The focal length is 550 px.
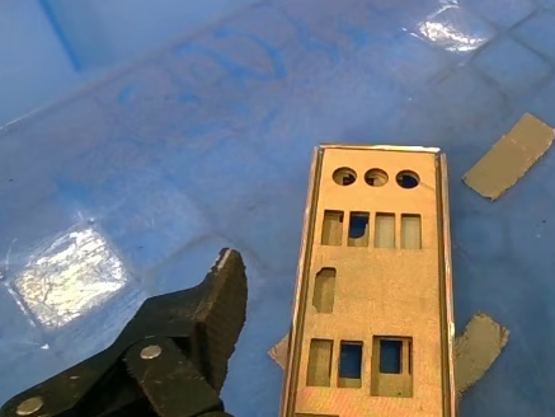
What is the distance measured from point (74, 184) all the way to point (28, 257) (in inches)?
1.28

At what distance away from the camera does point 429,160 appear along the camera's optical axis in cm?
19.4

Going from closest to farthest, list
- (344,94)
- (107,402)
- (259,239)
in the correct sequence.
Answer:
(107,402), (259,239), (344,94)

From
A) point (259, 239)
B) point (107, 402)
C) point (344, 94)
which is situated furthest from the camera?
point (344, 94)

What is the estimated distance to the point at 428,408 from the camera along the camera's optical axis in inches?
5.72

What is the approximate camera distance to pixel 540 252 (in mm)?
180

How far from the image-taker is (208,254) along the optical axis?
0.20 metres

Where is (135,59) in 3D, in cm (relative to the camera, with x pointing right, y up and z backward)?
(-6.1, 6.6, -26.6)

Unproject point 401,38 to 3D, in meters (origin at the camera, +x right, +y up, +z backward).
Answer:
(0.058, 0.079, -0.256)

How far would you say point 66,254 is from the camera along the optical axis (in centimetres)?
20.7

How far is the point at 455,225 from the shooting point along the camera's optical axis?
19.2cm

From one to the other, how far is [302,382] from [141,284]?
0.07 meters

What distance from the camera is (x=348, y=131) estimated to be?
8.89 inches

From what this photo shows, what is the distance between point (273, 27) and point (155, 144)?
0.08 meters

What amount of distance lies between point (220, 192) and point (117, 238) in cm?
3.9

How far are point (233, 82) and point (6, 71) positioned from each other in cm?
8.6

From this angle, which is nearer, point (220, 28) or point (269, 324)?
point (269, 324)

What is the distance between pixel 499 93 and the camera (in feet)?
0.75

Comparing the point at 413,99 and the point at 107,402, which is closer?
the point at 107,402

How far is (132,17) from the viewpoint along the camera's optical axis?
0.26 meters

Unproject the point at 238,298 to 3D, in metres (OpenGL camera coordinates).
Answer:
(-0.010, -0.024, -0.152)

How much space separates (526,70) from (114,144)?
17.7 centimetres

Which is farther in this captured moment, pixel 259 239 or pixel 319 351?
pixel 259 239
